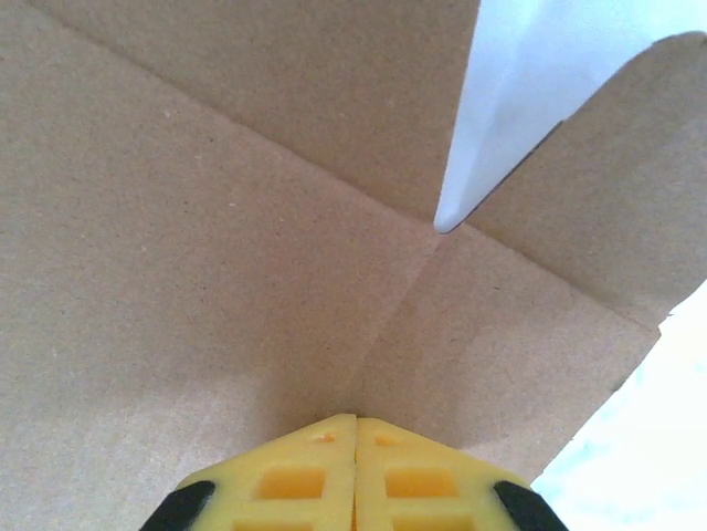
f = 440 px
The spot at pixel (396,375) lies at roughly 8.9cm from the camera.
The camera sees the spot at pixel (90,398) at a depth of 9.0cm.
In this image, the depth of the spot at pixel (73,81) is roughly 7.2cm.
